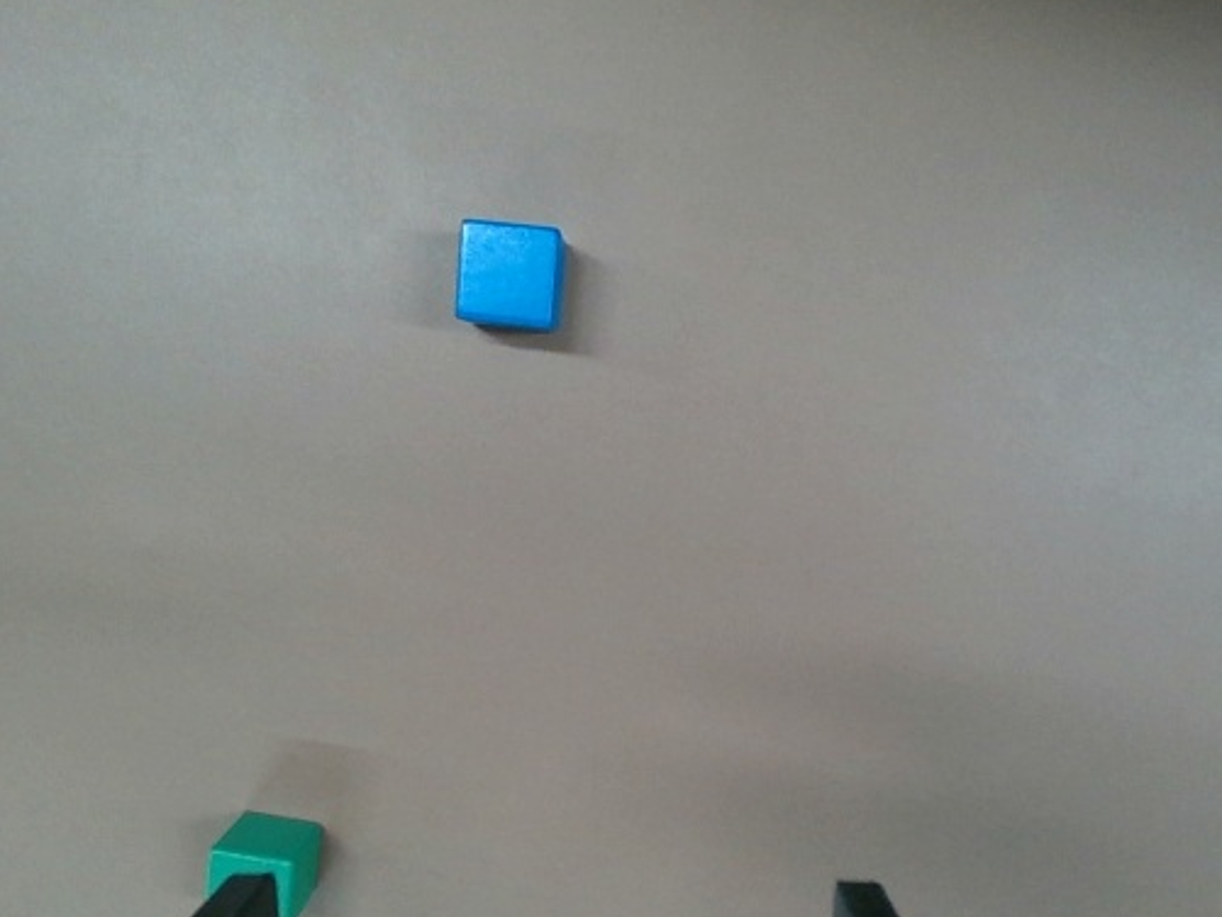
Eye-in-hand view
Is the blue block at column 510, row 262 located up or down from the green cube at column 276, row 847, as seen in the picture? Up
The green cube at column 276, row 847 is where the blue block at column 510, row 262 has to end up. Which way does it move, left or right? Left
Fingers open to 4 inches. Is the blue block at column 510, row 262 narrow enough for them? Yes
